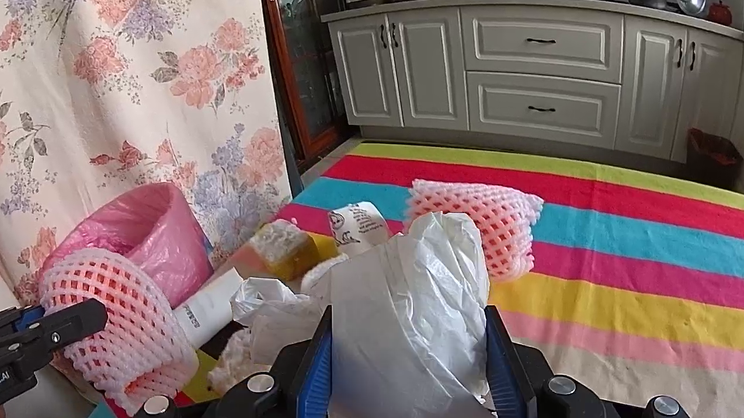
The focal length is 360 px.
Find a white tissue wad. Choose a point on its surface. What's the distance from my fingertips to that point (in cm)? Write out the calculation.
Where the fingertips would meet: at (412, 327), depth ≈ 12.9 cm
White tissue wad: at (409, 302), depth ≈ 10.3 cm
Ahead = object depth - fingertip depth = 10.3 - 12.9 = -2.6 cm
Right of the fingertips ≈ -0.1 cm
Down from the fingertips ≈ -1.5 cm
Total distance = √(ahead² + right² + down²) = √((-2.6)² + (-0.1)² + (-1.5)²) = 3.0 cm
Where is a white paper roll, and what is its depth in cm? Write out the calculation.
Position in the image: (360, 228)
Opposite edges: (333, 237), (384, 218)
Size in pixels = √((384 - 333)² + (237 - 218)²) = 54 px
True size ≈ 4.7 cm
Depth = focal length × true size / size in pixels = 360 × 4.7 / 54 = 31.3 cm
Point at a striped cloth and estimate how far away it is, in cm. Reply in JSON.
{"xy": [659, 312], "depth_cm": 23.5}
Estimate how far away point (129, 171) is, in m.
0.418
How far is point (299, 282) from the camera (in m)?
0.326
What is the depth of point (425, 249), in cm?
11.2
